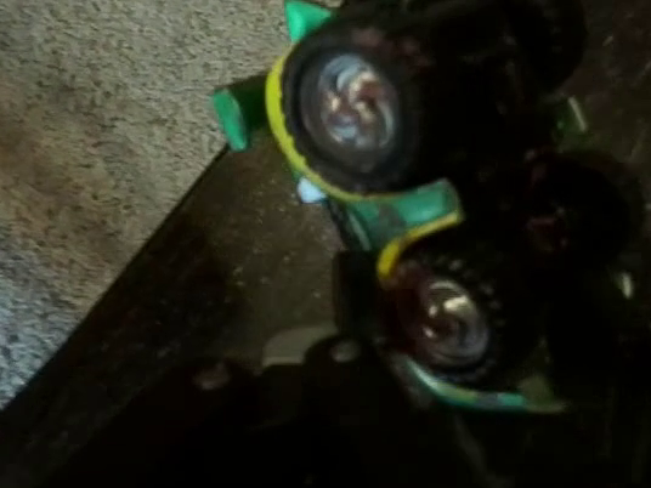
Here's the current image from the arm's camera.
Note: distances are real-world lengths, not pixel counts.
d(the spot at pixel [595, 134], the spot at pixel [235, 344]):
0.113 metres
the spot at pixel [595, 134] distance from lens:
0.235 metres
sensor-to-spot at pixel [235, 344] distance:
0.249 metres
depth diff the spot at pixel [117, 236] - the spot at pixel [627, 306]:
0.606 metres
